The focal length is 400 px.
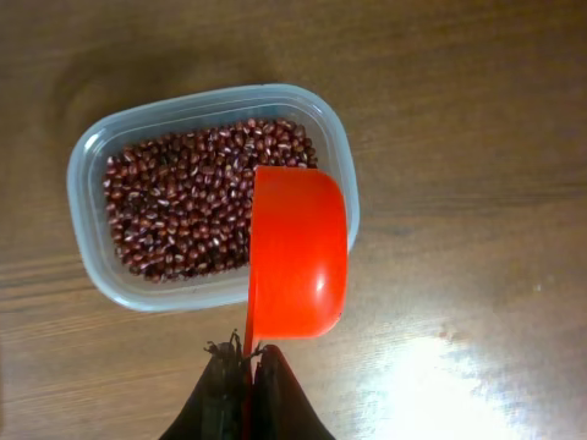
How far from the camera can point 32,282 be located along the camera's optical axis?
0.279m

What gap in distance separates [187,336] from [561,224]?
0.987 ft

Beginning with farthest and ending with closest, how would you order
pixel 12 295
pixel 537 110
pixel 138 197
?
pixel 537 110
pixel 12 295
pixel 138 197

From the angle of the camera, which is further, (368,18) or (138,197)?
(368,18)

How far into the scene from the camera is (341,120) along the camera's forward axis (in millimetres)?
302

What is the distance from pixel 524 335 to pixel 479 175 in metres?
0.130

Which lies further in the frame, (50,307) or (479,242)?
(479,242)

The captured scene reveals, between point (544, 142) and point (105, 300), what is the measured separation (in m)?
0.356

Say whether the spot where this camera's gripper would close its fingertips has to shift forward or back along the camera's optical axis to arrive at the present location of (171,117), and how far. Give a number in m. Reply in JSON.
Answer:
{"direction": "forward", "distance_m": 0.128}

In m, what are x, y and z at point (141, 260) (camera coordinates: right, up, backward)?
(-0.094, -0.025, -0.238)

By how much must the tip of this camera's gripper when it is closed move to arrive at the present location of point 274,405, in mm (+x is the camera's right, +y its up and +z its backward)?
(6, 5, 30)

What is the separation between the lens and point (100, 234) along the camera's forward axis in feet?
0.737

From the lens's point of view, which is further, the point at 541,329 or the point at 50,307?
the point at 541,329

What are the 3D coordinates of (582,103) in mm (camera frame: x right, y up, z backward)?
(221, 90, -325)

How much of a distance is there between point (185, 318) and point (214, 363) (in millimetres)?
228

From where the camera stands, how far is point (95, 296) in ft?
0.936

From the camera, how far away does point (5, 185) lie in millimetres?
274

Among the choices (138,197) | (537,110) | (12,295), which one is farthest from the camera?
(537,110)

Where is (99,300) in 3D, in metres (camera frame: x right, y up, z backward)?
(-0.146, -0.060, -0.286)

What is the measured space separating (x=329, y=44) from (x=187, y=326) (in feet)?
0.779

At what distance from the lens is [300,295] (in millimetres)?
108

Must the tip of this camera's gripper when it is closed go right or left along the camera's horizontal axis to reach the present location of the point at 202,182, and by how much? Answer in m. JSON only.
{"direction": "left", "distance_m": 0.047}

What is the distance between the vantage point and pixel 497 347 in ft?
1.065

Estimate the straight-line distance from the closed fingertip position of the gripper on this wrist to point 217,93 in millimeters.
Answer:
167

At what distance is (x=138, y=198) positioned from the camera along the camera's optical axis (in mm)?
237

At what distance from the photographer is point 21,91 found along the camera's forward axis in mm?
274

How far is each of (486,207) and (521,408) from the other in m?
0.162
